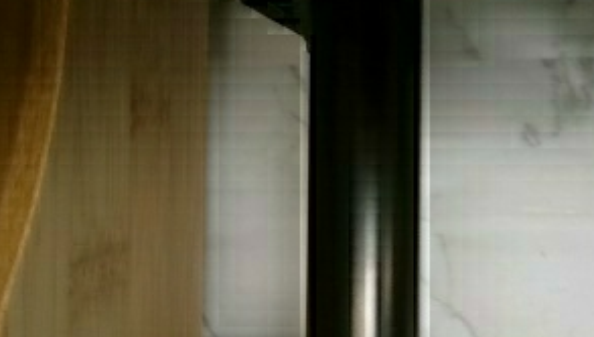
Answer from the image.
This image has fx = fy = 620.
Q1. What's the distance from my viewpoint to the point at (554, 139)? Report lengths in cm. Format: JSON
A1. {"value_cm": 19}

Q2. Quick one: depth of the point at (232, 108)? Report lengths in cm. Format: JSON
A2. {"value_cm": 21}

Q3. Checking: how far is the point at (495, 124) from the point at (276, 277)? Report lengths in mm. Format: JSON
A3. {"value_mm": 86}

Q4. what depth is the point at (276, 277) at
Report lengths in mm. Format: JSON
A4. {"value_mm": 205}

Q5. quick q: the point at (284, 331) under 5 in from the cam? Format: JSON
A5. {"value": false}

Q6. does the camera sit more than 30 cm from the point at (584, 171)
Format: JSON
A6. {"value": false}

